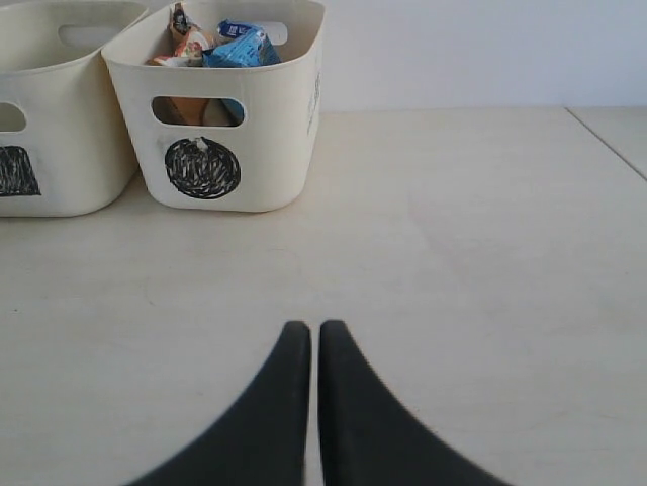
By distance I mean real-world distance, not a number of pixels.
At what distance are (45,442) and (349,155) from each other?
400 mm

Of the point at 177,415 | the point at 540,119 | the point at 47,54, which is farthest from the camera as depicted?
the point at 540,119

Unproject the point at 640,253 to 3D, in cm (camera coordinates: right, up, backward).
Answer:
(26.7, -2.7, -42.2)

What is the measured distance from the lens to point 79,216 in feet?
1.58

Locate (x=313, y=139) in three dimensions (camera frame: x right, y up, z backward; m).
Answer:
(-0.009, 0.096, -0.585)

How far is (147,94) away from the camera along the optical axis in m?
0.40

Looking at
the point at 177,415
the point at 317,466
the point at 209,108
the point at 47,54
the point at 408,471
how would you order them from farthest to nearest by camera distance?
the point at 47,54 > the point at 209,108 > the point at 177,415 > the point at 317,466 > the point at 408,471

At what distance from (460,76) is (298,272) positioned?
1.275 ft

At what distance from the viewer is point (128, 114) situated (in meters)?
0.42

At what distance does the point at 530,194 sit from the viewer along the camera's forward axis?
0.50 m

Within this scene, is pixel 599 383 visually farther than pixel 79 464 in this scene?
Yes

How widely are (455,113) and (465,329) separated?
1.276ft

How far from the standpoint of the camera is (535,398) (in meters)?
0.31

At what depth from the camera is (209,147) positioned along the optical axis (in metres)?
0.43

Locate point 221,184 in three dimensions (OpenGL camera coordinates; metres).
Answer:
(-0.091, 0.033, -0.452)

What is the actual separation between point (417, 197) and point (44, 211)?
35.7cm

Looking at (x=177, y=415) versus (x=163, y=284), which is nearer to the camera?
(x=177, y=415)

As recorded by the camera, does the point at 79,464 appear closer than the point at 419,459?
No

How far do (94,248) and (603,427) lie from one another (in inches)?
15.84

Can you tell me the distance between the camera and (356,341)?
346 millimetres

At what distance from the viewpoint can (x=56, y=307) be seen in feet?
1.25

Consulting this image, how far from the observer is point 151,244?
44.2 centimetres

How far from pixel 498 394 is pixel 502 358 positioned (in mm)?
29
